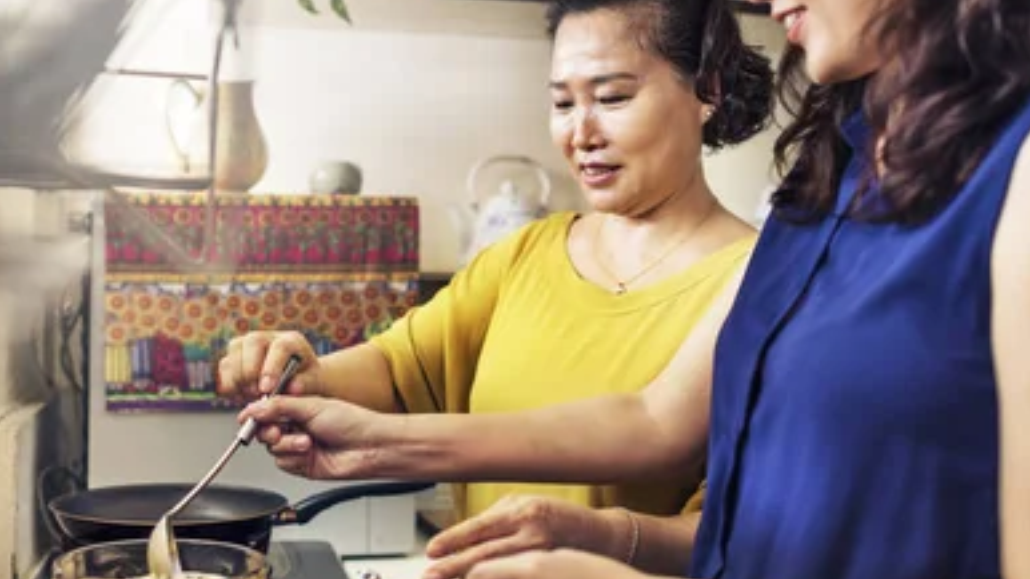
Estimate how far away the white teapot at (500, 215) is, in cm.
201.4
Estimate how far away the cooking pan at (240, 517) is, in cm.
112.3
